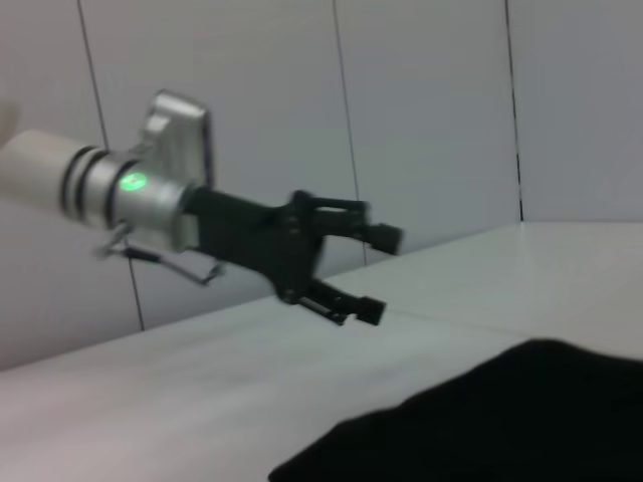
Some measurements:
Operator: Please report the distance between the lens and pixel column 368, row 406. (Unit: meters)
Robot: about 0.454 m
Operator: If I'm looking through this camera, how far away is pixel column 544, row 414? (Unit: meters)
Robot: about 0.402 m
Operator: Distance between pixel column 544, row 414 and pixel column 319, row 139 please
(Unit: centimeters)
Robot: about 66.4 cm
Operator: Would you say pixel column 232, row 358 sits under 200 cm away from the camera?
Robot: yes
